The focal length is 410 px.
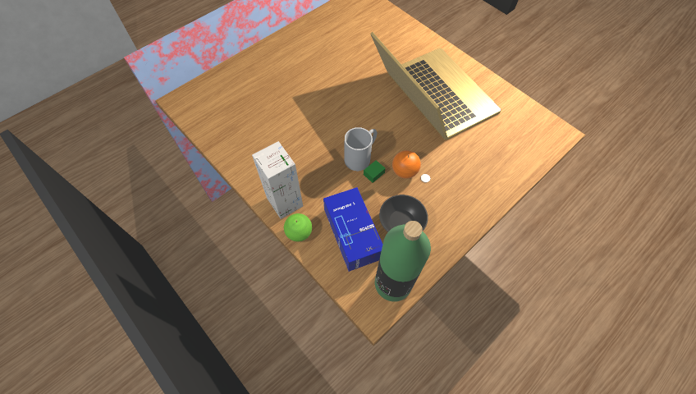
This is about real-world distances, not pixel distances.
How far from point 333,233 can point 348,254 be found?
10.7 centimetres

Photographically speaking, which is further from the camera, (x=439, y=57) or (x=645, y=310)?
(x=645, y=310)

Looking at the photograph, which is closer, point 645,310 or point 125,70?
point 645,310

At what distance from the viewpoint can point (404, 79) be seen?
3.611ft

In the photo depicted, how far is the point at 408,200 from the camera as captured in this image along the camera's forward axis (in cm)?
103.8

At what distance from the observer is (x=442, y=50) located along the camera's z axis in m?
1.31

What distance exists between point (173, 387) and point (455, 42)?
2153 millimetres

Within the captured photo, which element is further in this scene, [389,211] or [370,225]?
[389,211]

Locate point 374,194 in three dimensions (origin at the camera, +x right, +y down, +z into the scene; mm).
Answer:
(70, -8, 1071)

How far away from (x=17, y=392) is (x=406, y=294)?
1444 mm

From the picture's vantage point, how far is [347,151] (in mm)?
1047

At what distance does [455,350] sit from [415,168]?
2.637 feet

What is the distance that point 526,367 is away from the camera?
1465 millimetres

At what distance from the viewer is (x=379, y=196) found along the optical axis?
1068 millimetres

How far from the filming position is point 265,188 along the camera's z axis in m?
0.98

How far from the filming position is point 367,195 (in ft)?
3.51

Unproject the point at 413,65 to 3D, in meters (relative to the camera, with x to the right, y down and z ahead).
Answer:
(0.205, -0.414, 1.279)
